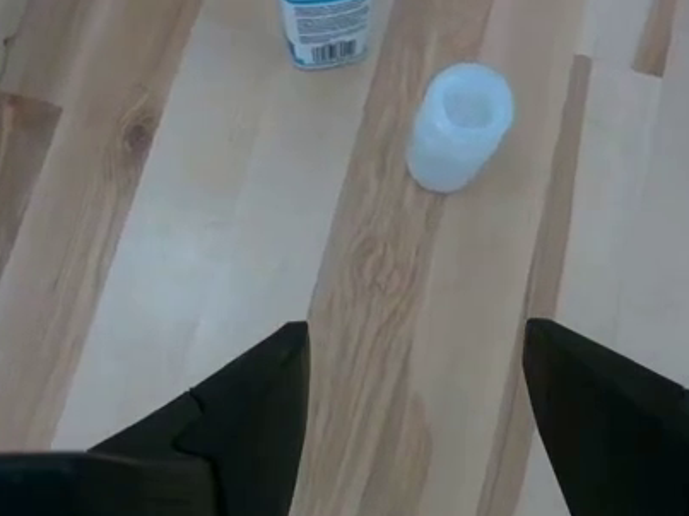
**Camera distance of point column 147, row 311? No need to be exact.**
10 inches

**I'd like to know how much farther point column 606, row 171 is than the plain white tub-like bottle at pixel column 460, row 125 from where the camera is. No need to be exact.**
2 inches

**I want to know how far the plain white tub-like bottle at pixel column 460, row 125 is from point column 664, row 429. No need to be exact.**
6 inches

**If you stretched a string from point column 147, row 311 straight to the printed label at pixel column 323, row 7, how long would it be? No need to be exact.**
6 inches

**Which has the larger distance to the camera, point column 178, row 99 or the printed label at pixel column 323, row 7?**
point column 178, row 99

